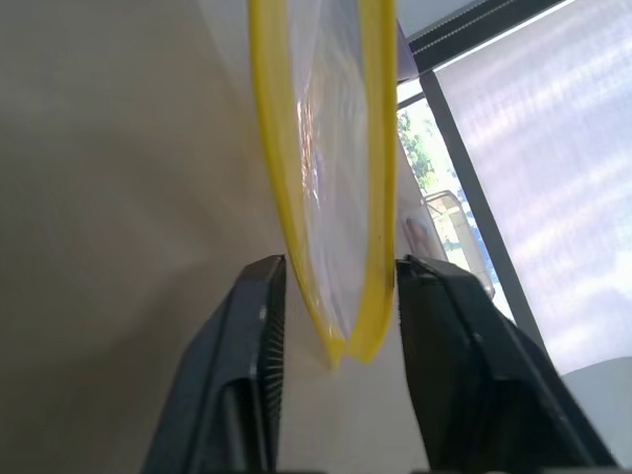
Work out how far point (x=278, y=277) is from the camera's viewpoint. (Unit: m) Answer: Roughly 0.082 m from the viewpoint.
Which object has the greater depth, point (x=202, y=345) or point (x=412, y=373)? Answer: That would be point (x=412, y=373).
How far does point (x=202, y=345) sit from point (x=412, y=373) (m)? Answer: Looks like 0.046 m.
closer one? point (x=212, y=317) / point (x=188, y=269) Answer: That's point (x=212, y=317).
Along the viewing direction, how far away is point (x=424, y=270) (m)? Answer: Point (x=424, y=270) sits about 0.084 m away.
Along the viewing direction, how far away is point (x=275, y=269) (m)? Answer: Close to 0.081 m.
What's the 3D distance point (x=278, y=277) to point (x=275, y=269) (m)? Answer: About 0.002 m.
